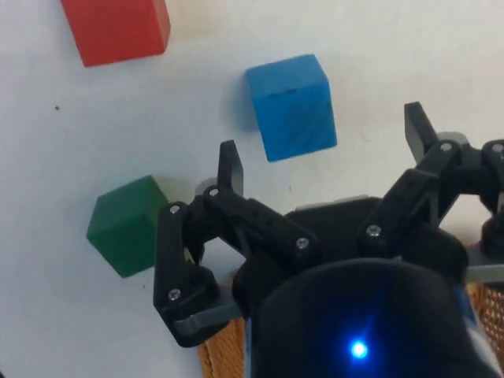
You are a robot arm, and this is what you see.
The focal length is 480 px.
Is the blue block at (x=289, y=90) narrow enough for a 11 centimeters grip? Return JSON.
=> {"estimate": true}
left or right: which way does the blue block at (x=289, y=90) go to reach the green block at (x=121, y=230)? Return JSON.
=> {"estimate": "left"}
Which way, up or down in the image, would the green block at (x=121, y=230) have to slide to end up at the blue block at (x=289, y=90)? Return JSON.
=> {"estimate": "up"}
